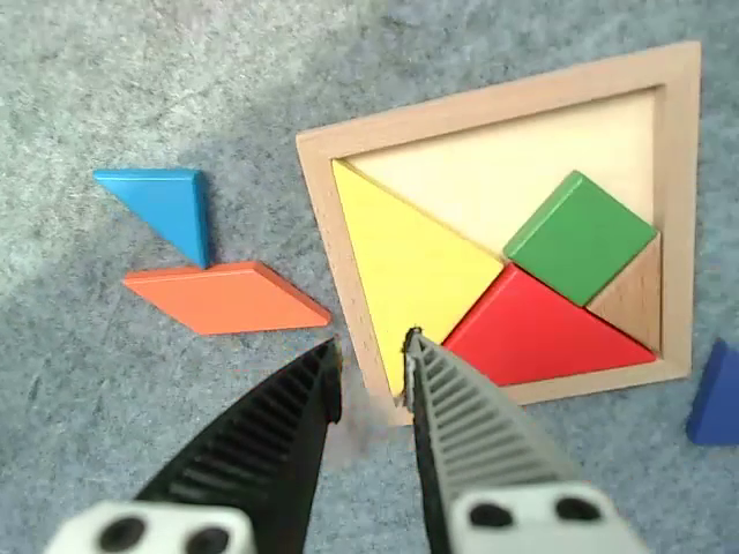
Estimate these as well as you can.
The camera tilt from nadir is 24°.
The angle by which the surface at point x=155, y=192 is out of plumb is 88°.
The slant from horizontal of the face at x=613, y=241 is 1°.
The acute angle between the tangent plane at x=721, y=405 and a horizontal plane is 1°.
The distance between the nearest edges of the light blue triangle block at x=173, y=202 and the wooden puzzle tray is 3cm.
